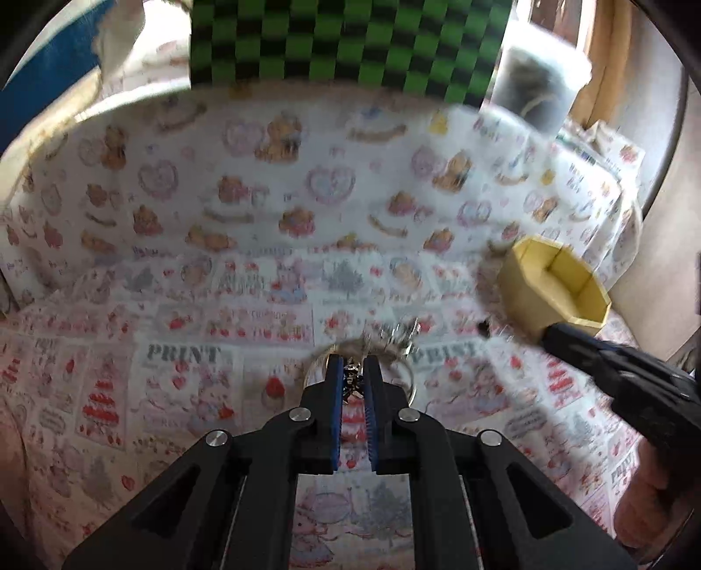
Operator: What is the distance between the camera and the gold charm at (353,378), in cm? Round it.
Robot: 13
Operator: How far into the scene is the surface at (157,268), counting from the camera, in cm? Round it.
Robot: 19
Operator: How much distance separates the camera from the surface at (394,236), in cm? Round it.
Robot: 23
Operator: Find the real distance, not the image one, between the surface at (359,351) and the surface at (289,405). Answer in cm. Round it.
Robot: 6
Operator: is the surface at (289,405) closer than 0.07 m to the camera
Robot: no
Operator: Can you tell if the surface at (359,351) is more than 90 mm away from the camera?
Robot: yes
